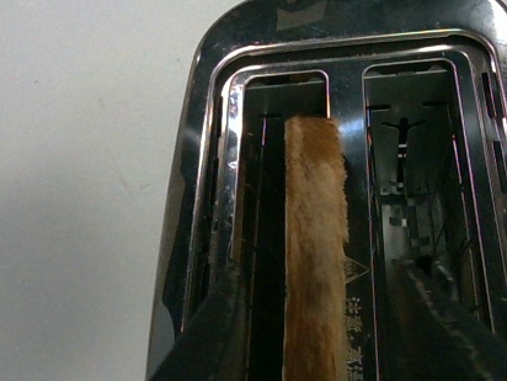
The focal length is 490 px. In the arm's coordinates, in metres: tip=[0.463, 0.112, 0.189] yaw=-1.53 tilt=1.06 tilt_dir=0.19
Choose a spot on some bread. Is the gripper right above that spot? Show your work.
Bread: pixel (311, 266)
Spot straight below the gripper: (331, 330)
Offset right in the picture ≈ -0.004 m
Offset up in the picture ≈ 0.017 m
Picture right, in the arm's axes = (cos(yaw), sin(yaw)) = (cos(-1.53), sin(-1.53)) = (0.041, -0.999)
Picture up, in the arm's axes = (-sin(yaw), cos(yaw)) = (0.999, 0.041)
Move = offset right × picture right + offset up × picture up = -0.004 × (0.041, -0.999) + 0.017 × (0.999, 0.041) = (0.017, 0.005) m
Goal = tip + move = (0.463, 0.112) + (0.017, 0.005) = (0.480, 0.117) m
Length of the move = √(0.017² + 0.005²) = 0.018 m
Lined up (within 0.02 m)? 0.018 < 0.02, so yes
